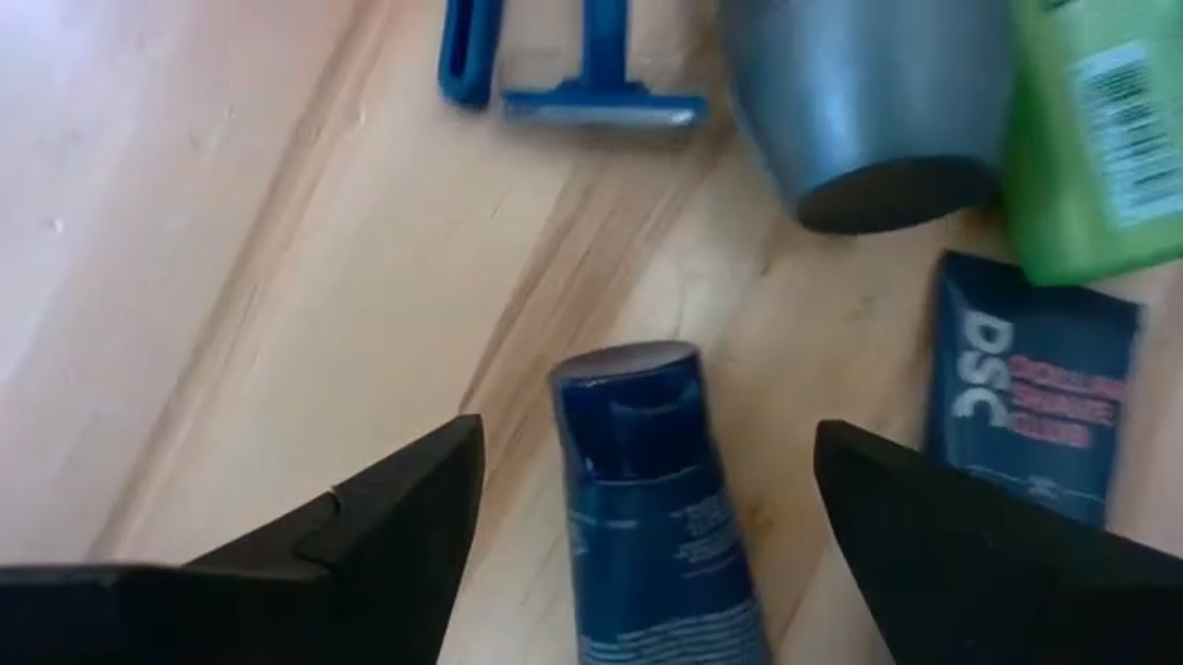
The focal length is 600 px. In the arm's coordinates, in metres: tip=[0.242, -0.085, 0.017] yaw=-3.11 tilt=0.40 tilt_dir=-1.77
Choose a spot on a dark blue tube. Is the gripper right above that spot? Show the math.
Dark blue tube: pixel (651, 508)
Spot straight below the gripper: (651, 442)
Offset right in the picture ≈ -0.001 m
Offset up in the picture ≈ -0.011 m
Picture right, in the arm's axes = (cos(yaw), sin(yaw)) = (cos(-3.11), sin(-3.11)) = (-1.000, -0.032)
Picture up, in the arm's axes = (-sin(yaw), cos(yaw)) = (0.032, -1.000)
Move = offset right × picture right + offset up × picture up = -0.001 × (-1.000, -0.032) + (-0.011) × (0.032, -1.000) = (0.001, 0.011) m
Target = tip + move = (0.242, -0.085) + (0.001, 0.011) = (0.243, -0.074) m
Distance to move = √(0.001² + 0.011²) = 0.011 m
Lined up (within 0.02 m)? 0.011 < 0.02, so yes
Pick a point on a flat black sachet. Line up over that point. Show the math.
Flat black sachet: pixel (1026, 399)
Spot straight below the gripper: (651, 442)
Offset right in the picture ≈ 0.079 m
Offset up in the picture ≈ 0.007 m
Picture right, in the arm's axes = (cos(yaw), sin(yaw)) = (cos(-3.11), sin(-3.11)) = (-1.000, -0.032)
Picture up, in the arm's axes = (-sin(yaw), cos(yaw)) = (0.032, -1.000)
Move = offset right × picture right + offset up × picture up = 0.079 × (-1.000, -0.032) + 0.007 × (0.032, -1.000) = (-0.079, -0.010) m
Target = tip + move = (0.242, -0.085) + (-0.079, -0.010) = (0.163, -0.095) m
Distance to move = √((-0.079)² + (-0.010)²) = 0.080 m
Already lined up (within 0.02 m)? 0.080 ≥ 0.02, so no
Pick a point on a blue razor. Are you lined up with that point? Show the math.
Blue razor: pixel (601, 84)
Spot straight below the gripper: (651, 442)
Offset right in the picture ≈ -0.009 m
Offset up in the picture ≈ 0.067 m
Picture right, in the arm's axes = (cos(yaw), sin(yaw)) = (cos(-3.11), sin(-3.11)) = (-1.000, -0.032)
Picture up, in the arm's axes = (-sin(yaw), cos(yaw)) = (0.032, -1.000)
Move = offset right × picture right + offset up × picture up = -0.009 × (-1.000, -0.032) + 0.067 × (0.032, -1.000) = (0.011, -0.067) m
Target = tip + move = (0.242, -0.085) + (0.011, -0.067) = (0.253, -0.152) m
Distance to move = √(0.011² + (-0.067)²) = 0.068 m
Lined up (within 0.02 m)? 0.068 ≥ 0.02, so no
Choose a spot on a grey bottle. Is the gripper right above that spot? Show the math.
Grey bottle: pixel (860, 102)
Spot straight below the gripper: (651, 442)
Offset right in the picture ≈ 0.030 m
Offset up in the picture ≈ 0.055 m
Picture right, in the arm's axes = (cos(yaw), sin(yaw)) = (cos(-3.11), sin(-3.11)) = (-1.000, -0.032)
Picture up, in the arm's axes = (-sin(yaw), cos(yaw)) = (0.032, -1.000)
Move = offset right × picture right + offset up × picture up = 0.030 × (-1.000, -0.032) + 0.055 × (0.032, -1.000) = (-0.028, -0.056) m
Target = tip + move = (0.242, -0.085) + (-0.028, -0.056) = (0.214, -0.141) m
Distance to move = √((-0.028)² + (-0.056)²) = 0.063 m
Lined up (within 0.02 m)? 0.063 ≥ 0.02, so no
